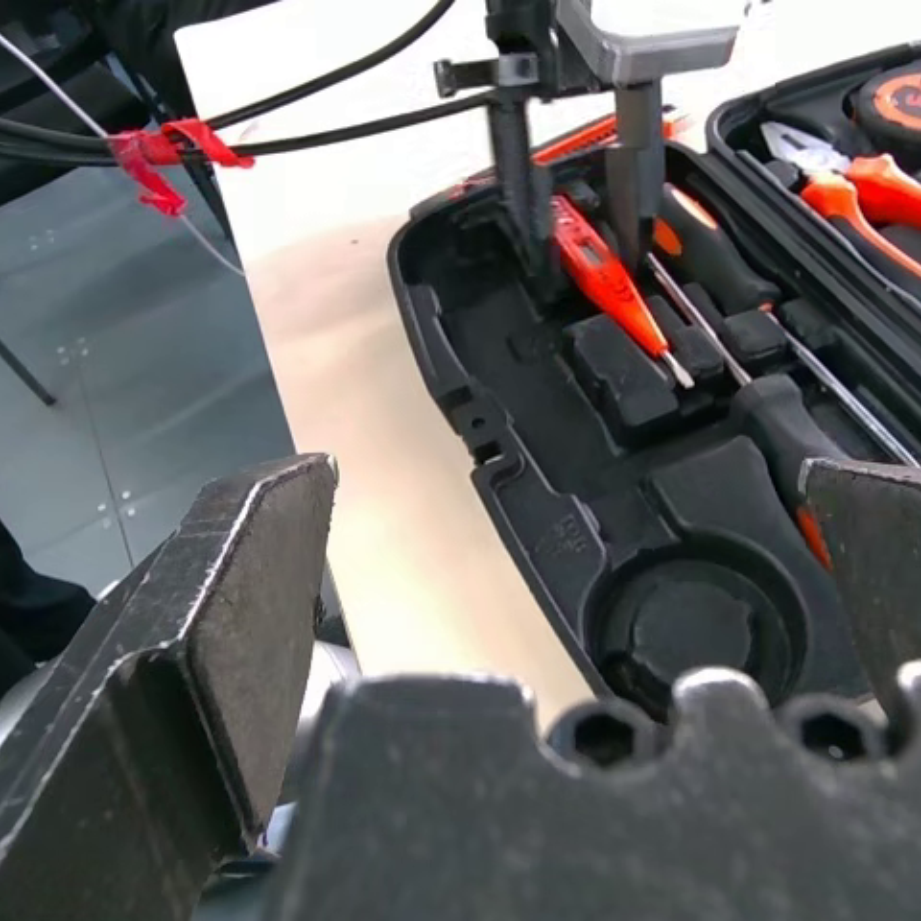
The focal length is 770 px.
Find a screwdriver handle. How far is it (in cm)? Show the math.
Location: (693, 248)
Edges: (687, 274), (728, 236)
Apparent size = √((728 - 687)² + (274 - 236)²) = 56 px
Actual size ≈ 2.0 cm
Depth = focal length · actual size / apparent size = 770 · 2.0 / 56 = 27.5 cm
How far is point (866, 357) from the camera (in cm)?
23.4
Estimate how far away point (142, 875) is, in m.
0.061
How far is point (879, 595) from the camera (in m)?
0.084
